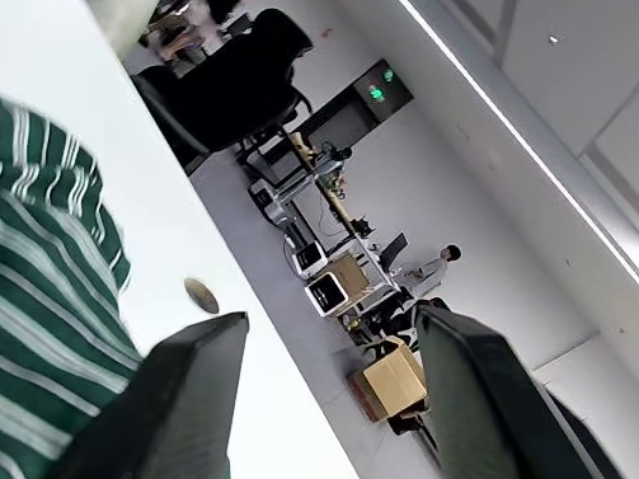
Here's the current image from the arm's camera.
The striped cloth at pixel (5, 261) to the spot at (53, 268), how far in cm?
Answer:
~2.7 centimetres
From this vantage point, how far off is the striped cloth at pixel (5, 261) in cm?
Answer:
It's 22.5 centimetres away.
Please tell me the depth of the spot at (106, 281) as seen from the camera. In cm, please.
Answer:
Around 29.3 centimetres.
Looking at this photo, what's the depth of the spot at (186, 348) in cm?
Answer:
The depth is 7.4 centimetres.
